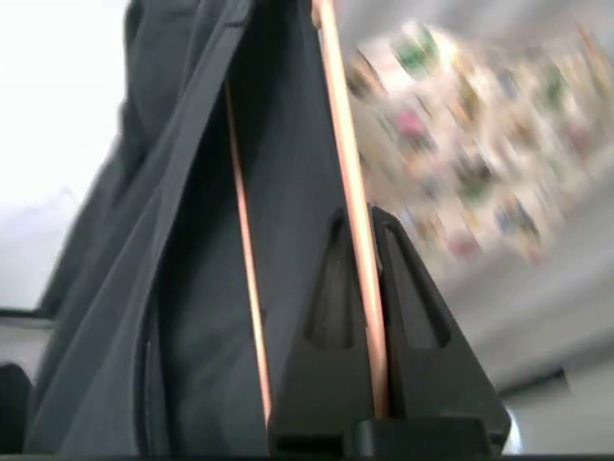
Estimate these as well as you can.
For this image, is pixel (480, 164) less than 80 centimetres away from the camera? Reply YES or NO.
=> YES
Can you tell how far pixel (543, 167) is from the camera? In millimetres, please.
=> 579 millimetres
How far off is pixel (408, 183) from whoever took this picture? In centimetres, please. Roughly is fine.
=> 58 centimetres
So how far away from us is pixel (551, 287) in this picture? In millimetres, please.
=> 1109 millimetres
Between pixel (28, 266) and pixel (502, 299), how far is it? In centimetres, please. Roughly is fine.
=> 130 centimetres
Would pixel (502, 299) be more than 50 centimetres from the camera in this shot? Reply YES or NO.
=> YES
